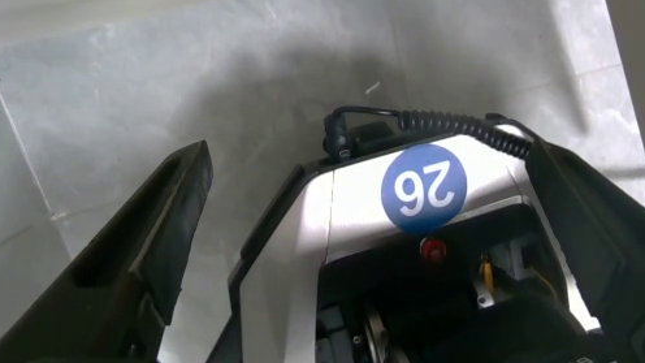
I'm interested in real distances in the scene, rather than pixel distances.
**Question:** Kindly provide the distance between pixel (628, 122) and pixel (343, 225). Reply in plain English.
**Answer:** 63.0 centimetres

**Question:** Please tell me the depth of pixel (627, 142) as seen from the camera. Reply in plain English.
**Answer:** About 75.5 centimetres from the camera.

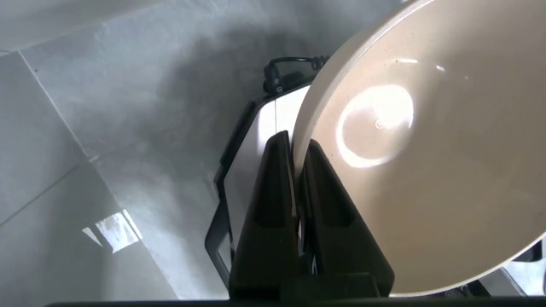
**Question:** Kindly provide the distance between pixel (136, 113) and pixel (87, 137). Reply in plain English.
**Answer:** 11.8 centimetres

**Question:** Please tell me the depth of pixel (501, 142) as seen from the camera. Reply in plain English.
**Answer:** About 16.6 centimetres from the camera.

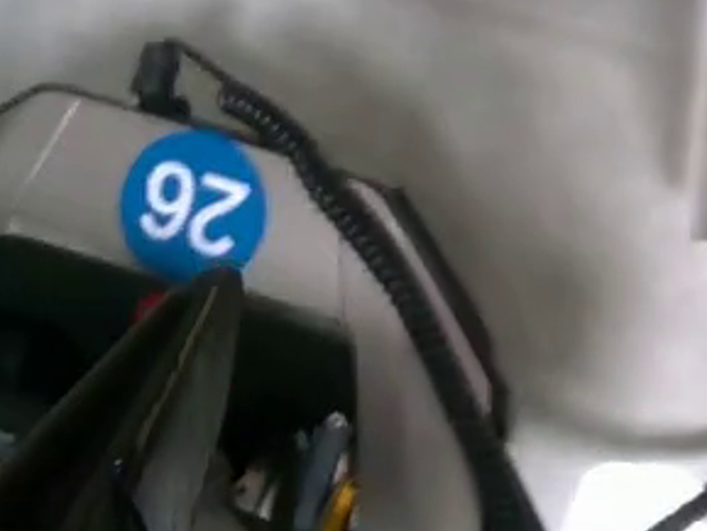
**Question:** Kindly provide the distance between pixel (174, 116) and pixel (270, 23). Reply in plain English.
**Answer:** 26.8 centimetres

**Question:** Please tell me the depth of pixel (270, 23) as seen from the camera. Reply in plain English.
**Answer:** About 76.9 centimetres from the camera.

